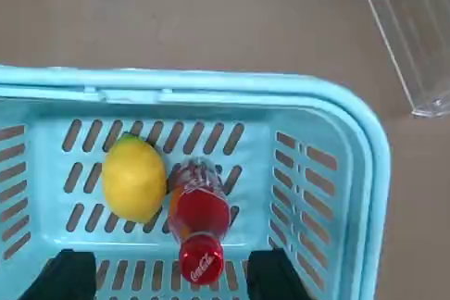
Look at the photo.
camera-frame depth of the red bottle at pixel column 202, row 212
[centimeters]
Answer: 26.5 cm
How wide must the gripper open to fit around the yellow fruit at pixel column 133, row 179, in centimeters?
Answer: 6.8 cm
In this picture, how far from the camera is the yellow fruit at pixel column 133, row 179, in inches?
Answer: 13.3 in
